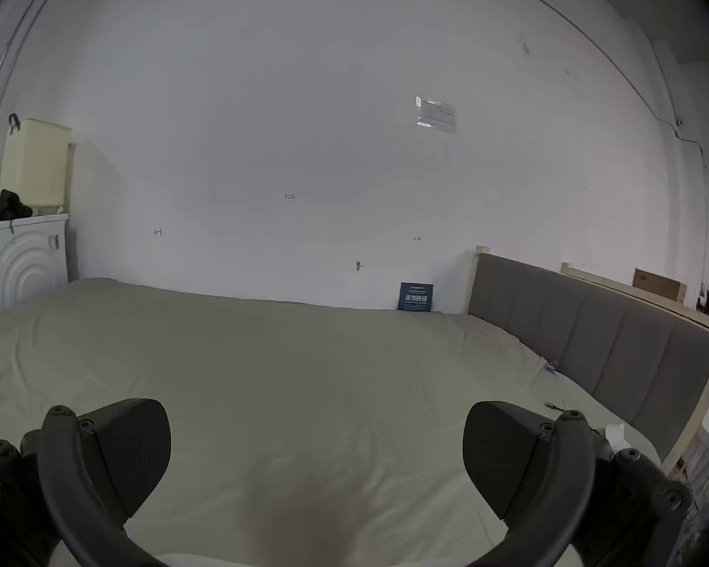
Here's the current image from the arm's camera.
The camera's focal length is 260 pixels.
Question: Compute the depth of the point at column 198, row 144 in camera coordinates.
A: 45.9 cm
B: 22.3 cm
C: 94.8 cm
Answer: C

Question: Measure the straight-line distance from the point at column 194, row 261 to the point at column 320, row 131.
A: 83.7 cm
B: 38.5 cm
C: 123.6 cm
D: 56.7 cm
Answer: A

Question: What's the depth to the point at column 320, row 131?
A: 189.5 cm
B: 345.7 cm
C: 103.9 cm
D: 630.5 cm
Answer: C

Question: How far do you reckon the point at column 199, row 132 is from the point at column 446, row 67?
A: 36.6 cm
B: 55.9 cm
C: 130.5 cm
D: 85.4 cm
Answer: C

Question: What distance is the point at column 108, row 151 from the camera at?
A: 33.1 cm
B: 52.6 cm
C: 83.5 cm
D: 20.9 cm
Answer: C

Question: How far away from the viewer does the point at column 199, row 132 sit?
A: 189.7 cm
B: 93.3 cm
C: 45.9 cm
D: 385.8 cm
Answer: B

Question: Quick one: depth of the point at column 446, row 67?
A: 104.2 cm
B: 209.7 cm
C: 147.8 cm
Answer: A

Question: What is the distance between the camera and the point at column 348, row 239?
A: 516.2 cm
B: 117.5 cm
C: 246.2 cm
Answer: B

